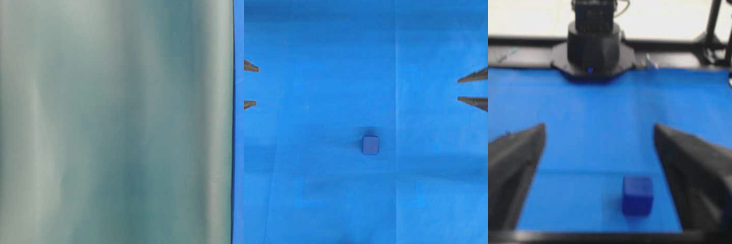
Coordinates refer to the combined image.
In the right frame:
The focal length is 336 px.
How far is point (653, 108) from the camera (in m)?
0.678
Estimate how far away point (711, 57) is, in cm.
86.4
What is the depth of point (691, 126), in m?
0.633
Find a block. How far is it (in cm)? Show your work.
Pixel: (637, 196)
Edges: (636, 215), (638, 176)
Size in the image = sqrt((638 - 636)^2 + (215 - 176)^2) = 39 px
Physical size ≈ 5.2 cm
Depth = focal length * physical size / size in the image = 336 * 5.2 / 39 = 44.8 cm
